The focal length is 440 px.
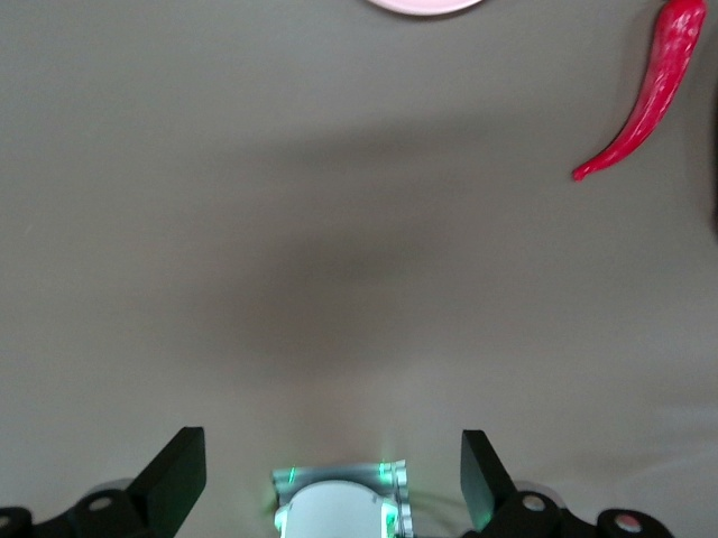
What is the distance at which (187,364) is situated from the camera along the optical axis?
0.526 metres

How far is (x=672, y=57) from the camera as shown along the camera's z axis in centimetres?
35.0

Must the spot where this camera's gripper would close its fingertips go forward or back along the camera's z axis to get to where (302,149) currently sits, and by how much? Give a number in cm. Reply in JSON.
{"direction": "forward", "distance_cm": 24.2}

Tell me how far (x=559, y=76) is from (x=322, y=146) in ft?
0.715

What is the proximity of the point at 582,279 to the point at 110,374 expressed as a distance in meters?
0.568

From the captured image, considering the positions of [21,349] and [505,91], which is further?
[21,349]

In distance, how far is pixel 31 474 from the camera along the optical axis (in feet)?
2.033

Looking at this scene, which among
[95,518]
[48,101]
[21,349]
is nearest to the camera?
[95,518]

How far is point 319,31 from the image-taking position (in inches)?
14.19

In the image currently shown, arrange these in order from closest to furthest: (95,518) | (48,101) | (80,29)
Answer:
(95,518) → (80,29) → (48,101)

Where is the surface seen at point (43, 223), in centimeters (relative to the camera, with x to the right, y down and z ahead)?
(-32.5, -5.1, 43.8)

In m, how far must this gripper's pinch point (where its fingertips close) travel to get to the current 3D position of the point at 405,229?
0.305

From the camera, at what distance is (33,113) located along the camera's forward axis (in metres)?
0.389

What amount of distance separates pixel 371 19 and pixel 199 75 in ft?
0.510

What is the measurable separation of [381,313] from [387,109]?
21.8cm

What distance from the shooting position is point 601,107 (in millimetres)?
390

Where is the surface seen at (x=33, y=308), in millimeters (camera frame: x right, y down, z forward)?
(-372, 40, 487)

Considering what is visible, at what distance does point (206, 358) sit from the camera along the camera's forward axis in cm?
52.1

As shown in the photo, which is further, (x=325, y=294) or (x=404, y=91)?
(x=325, y=294)

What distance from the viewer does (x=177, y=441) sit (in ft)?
0.449

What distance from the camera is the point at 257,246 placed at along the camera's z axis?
0.452 meters

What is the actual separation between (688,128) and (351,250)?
0.337m

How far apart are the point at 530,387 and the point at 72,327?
0.555 m

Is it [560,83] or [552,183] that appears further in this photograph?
[552,183]

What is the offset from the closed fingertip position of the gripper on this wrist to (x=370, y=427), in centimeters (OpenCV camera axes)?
(2.1, 14.3, 41.4)

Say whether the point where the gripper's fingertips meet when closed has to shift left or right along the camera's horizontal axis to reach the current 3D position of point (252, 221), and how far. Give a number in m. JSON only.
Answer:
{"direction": "left", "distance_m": 0.100}

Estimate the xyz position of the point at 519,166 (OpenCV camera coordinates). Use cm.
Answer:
(15.1, -10.3, 41.5)
